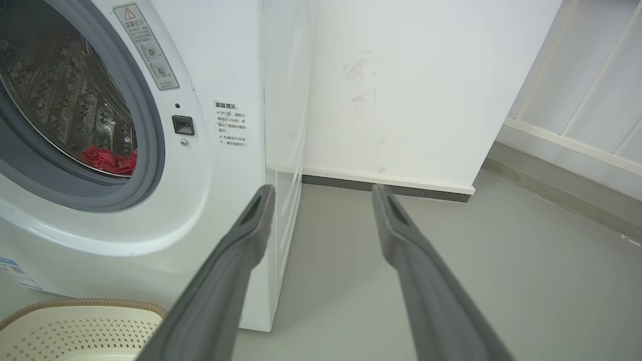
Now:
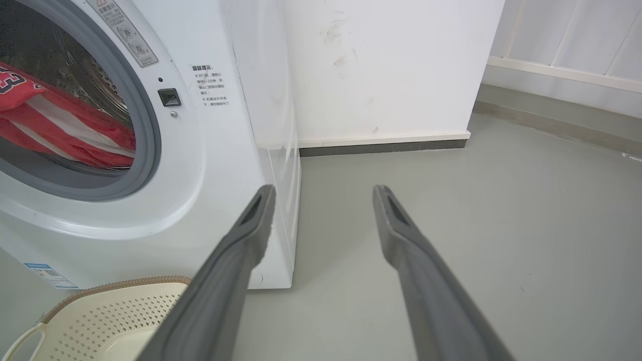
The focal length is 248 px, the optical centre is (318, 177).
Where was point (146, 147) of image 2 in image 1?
[146, 167]
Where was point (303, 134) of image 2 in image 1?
[309, 161]
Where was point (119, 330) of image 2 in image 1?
[76, 347]
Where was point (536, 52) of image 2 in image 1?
[548, 119]
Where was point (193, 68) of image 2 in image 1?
[217, 104]
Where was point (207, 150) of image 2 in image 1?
[213, 185]
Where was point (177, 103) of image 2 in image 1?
[190, 132]
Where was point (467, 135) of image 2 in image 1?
[472, 191]
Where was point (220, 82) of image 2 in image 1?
[243, 123]
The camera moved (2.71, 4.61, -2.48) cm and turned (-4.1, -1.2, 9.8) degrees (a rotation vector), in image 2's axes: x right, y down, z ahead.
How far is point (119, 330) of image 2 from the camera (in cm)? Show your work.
Match in image 1: (76, 347)
Lens distortion: too large to triangulate
Depth ≈ 51.8 cm
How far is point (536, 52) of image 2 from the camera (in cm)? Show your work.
Match in image 1: (548, 119)
Lens distortion: too large to triangulate
Depth ≈ 110.0 cm
